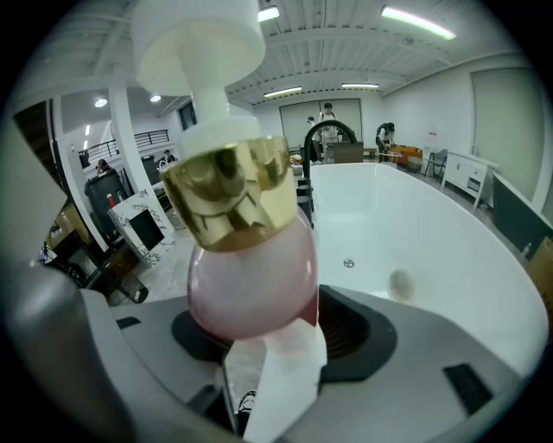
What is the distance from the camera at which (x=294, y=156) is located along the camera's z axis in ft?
11.596

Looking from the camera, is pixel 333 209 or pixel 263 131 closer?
pixel 333 209

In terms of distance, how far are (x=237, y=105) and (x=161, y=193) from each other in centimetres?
433.9

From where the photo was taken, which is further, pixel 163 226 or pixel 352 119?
pixel 352 119

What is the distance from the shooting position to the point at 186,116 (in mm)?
5376

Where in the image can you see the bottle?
(251,268)

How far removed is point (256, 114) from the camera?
16.080 ft

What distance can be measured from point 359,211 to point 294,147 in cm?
545.8

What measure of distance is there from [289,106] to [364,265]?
6.504 meters

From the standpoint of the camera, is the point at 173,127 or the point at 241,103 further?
the point at 173,127

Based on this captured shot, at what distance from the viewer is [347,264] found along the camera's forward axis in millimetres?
723

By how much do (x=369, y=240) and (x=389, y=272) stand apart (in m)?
0.285

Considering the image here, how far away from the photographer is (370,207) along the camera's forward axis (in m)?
1.048

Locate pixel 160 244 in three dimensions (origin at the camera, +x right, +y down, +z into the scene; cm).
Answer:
(-147.0, 27.9, 126.8)

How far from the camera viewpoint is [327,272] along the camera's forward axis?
709mm

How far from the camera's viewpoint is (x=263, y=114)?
486.7 cm

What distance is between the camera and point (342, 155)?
1733 mm

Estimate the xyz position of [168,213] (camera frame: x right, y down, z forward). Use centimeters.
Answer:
(-192.8, -14.8, 185.4)
